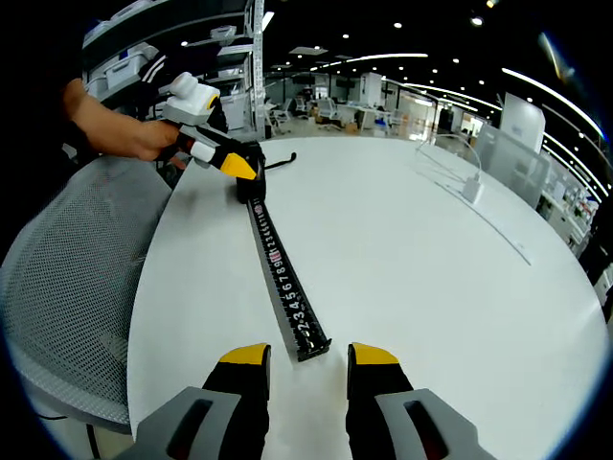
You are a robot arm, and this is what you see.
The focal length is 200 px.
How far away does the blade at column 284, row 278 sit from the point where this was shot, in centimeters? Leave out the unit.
17.9
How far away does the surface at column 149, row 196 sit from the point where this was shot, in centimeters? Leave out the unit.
28.6
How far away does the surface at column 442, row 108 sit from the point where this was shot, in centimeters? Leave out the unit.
341.9
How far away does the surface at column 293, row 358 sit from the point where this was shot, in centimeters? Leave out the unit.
13.3
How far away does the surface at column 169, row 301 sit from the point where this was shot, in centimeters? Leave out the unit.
16.1
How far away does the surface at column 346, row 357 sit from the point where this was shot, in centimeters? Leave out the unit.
13.4
